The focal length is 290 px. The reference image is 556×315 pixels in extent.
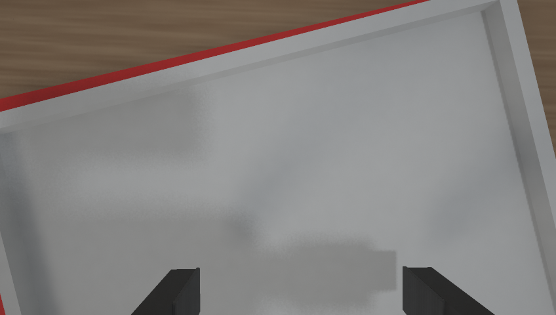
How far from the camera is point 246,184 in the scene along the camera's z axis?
0.14 m

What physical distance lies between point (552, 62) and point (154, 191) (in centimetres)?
20.5

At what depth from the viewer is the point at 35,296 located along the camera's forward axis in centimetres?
14.5

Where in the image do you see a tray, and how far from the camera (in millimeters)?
[293, 174], 143 millimeters

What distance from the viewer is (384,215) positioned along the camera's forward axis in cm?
14.2

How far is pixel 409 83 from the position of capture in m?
0.14

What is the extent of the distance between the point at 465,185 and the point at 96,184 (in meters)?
0.18

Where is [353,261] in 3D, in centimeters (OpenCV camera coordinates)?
(3.6, 5.1, 14.3)

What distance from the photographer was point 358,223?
0.468 feet

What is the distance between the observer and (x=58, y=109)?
13.5 centimetres

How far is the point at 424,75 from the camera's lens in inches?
5.56

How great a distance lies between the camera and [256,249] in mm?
144

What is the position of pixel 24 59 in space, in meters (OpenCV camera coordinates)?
(-0.128, -0.050, 0.149)

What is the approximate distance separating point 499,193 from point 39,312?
0.763ft

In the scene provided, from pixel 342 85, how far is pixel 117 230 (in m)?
0.13
